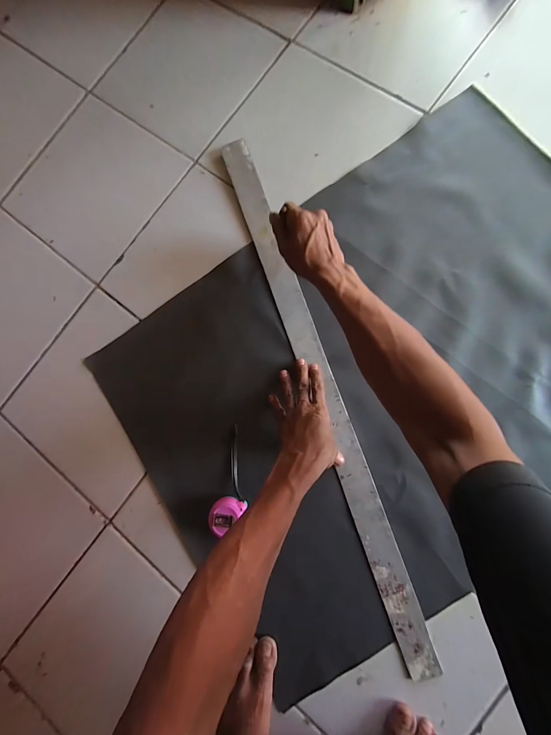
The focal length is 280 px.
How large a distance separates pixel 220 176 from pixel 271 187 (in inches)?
3.84

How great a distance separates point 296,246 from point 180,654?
1.391 ft

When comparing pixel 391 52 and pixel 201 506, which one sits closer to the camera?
pixel 201 506

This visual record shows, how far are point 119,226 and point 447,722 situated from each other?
36.76 inches

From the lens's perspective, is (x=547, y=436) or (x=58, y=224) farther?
(x=58, y=224)

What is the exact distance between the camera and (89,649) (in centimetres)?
46.7

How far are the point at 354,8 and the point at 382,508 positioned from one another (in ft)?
2.912

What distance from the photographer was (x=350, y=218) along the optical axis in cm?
47.9

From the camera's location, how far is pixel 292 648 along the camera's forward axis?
16.38 inches

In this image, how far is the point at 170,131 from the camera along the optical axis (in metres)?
0.565

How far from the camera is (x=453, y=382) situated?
0.257m

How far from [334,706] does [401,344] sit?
1.737ft

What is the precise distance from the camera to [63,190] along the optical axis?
541 millimetres

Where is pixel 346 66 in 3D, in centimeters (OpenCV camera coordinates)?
(13.1, -55.3, 51.4)

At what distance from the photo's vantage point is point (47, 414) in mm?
504

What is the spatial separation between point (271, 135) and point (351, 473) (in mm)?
609

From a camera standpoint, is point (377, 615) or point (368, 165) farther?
point (368, 165)

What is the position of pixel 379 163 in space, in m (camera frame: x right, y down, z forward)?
(0.180, -0.354, 0.484)

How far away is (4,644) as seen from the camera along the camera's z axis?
0.469m

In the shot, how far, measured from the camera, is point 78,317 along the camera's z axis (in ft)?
1.694

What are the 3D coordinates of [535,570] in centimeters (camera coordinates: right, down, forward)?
(15.5, 12.1, 16.7)
